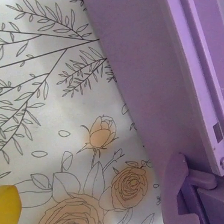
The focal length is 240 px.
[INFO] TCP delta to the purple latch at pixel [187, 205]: right by 2 cm; down by 1 cm; back by 0 cm
